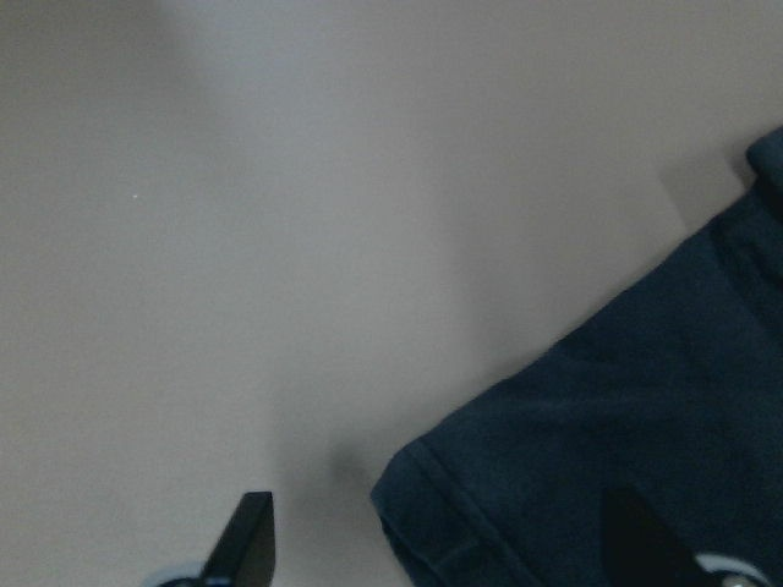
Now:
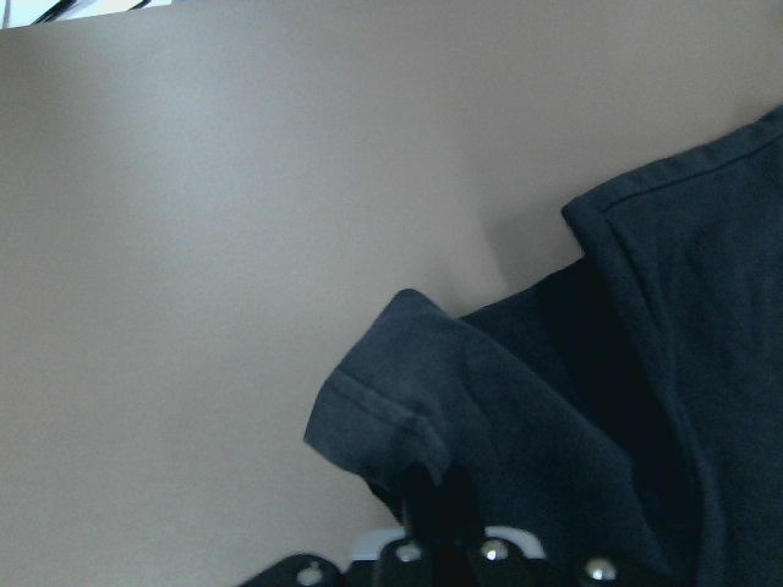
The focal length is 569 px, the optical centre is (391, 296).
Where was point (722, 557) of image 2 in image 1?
out of view
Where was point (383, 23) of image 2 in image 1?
out of view
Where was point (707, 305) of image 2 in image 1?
out of view
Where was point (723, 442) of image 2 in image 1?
out of view
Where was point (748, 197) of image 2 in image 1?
out of view
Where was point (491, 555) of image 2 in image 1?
out of view
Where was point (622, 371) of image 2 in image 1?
out of view
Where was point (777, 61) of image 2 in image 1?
out of view
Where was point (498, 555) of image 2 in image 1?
out of view
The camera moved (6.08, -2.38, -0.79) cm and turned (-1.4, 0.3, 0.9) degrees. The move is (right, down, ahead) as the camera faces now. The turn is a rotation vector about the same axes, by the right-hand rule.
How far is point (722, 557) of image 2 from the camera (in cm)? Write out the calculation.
In image 1: out of view, so can't triangulate
Depth by eye ≈ 21.6 cm
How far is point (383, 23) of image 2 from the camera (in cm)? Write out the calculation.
In image 1: out of view, so can't triangulate
Depth by eye ≈ 28.3 cm
